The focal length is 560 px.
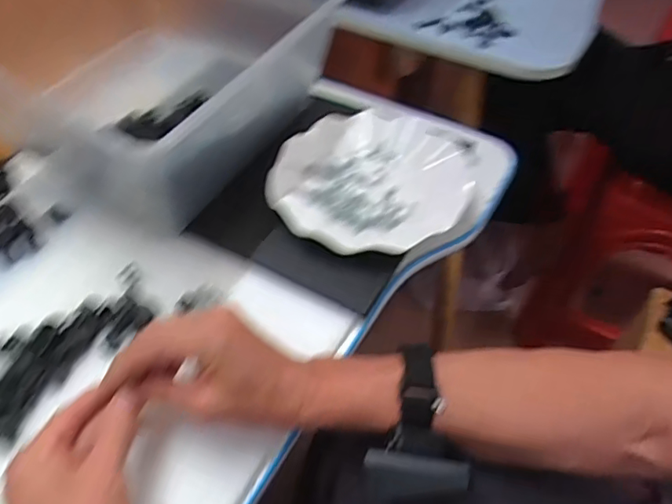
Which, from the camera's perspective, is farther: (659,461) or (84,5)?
(84,5)

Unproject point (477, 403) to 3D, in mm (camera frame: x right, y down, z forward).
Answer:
(95, 101, 374)

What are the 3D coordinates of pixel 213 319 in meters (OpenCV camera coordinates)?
(-0.083, 0.045, 0.375)

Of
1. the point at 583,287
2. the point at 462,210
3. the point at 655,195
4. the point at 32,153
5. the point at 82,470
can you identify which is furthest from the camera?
the point at 583,287

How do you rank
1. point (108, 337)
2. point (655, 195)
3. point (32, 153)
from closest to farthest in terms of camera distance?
point (108, 337)
point (32, 153)
point (655, 195)

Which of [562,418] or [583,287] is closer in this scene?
[562,418]

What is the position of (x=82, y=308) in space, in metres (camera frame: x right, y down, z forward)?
(-0.214, 0.048, 0.469)

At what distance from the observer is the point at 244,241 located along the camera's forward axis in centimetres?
64.3

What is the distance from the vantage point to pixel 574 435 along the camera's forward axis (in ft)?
1.182

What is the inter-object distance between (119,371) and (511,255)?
3.206ft

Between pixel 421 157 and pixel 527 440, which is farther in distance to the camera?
pixel 421 157

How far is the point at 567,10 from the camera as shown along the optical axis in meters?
0.750

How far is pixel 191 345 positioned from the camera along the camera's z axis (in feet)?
1.180

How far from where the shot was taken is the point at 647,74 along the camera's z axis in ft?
2.628

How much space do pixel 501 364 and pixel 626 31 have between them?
2.233ft

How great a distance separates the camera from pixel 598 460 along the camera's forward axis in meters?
0.358

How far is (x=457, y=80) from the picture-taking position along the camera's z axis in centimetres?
75.7

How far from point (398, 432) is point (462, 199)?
0.792 ft

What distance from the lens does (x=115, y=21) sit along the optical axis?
86.4cm

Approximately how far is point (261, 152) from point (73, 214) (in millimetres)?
210

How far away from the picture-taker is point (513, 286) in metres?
1.227

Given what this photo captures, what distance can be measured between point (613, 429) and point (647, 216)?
636 mm
